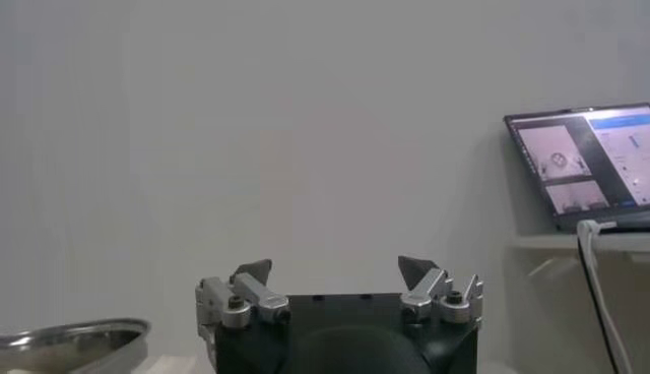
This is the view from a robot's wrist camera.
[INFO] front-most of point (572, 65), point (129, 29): Point (129, 29)
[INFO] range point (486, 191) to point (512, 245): 0.12 meters
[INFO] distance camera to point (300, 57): 0.68 meters
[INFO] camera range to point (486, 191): 0.70 meters
